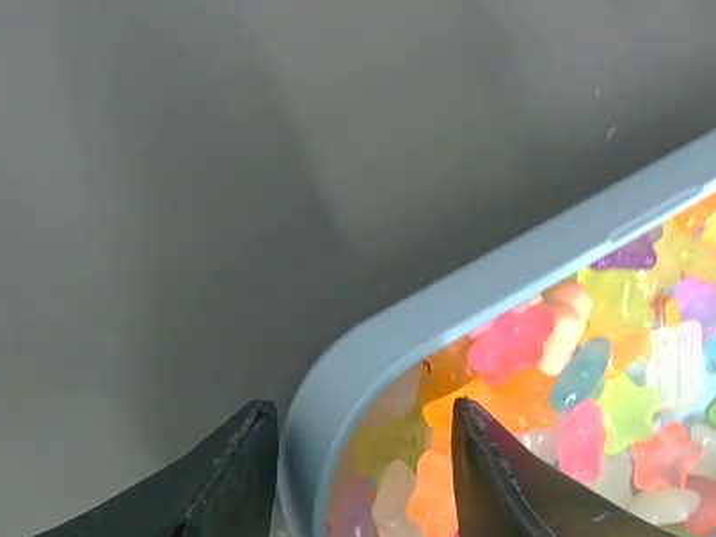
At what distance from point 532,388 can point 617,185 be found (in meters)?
0.06

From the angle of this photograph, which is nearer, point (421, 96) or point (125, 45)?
point (125, 45)

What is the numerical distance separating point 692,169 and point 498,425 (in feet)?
0.27

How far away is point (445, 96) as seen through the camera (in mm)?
170

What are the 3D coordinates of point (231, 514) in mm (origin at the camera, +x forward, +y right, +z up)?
(101, -19, -37)

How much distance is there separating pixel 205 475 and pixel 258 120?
0.09 m

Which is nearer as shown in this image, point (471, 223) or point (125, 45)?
point (125, 45)

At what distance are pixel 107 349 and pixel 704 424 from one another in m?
0.16

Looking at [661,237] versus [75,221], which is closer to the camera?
[75,221]

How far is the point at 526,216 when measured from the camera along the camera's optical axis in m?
0.18

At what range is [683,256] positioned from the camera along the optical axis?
0.18m

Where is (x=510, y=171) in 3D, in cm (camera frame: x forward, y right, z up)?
(17.7, 3.8, 2.4)

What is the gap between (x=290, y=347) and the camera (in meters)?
0.16

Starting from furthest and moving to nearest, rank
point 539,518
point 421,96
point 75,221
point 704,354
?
1. point 704,354
2. point 421,96
3. point 75,221
4. point 539,518

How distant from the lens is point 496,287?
144mm

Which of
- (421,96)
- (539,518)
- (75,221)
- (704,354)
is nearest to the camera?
(539,518)

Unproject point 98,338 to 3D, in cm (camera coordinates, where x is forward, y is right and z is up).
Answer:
(14.7, -5.5, -1.5)

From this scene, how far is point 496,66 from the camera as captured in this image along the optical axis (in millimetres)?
174

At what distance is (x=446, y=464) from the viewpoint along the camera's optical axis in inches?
5.93

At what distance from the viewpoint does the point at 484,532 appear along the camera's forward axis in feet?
0.35

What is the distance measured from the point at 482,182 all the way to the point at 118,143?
86 mm

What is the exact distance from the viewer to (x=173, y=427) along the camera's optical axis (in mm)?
153

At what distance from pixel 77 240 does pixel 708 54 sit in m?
0.17
